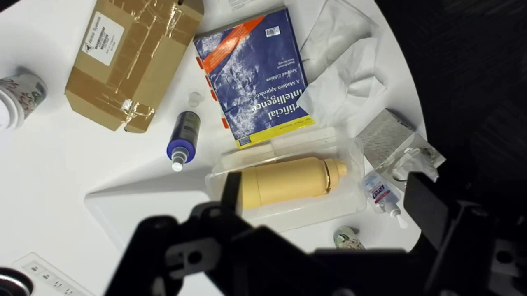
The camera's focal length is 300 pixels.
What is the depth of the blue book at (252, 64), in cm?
60.8
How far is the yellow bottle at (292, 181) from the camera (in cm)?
69.5
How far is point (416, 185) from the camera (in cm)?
14.7
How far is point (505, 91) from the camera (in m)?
1.731
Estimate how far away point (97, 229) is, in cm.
79.6
